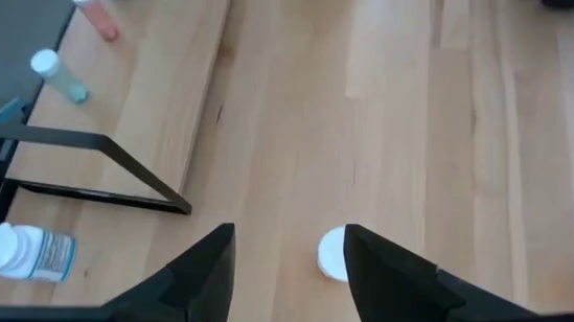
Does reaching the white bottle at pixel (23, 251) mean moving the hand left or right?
left
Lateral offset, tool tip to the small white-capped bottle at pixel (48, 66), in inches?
8.6 in left
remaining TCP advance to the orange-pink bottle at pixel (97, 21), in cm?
about 33.0 cm
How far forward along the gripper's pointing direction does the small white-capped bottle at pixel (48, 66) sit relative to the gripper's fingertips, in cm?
about 24.8 cm
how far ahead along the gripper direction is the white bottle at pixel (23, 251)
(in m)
about 0.164 m
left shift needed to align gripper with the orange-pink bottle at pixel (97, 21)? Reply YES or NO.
YES
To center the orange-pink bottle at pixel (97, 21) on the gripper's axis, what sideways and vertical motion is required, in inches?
7.8 in left, 3.9 in up
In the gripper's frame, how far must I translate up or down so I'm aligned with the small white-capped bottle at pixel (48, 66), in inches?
2.0 in up
